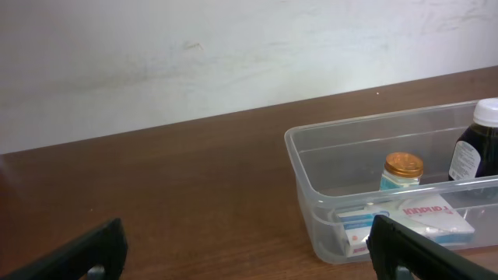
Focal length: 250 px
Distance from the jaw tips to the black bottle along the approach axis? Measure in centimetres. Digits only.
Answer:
17.5
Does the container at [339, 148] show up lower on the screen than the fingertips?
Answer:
no
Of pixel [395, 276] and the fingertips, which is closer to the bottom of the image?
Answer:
pixel [395, 276]
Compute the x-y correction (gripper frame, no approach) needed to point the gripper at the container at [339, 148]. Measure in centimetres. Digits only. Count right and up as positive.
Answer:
[11.6, -8.1]
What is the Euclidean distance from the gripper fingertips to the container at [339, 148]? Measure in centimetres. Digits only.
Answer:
25.9
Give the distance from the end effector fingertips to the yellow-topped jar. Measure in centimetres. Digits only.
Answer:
27.3
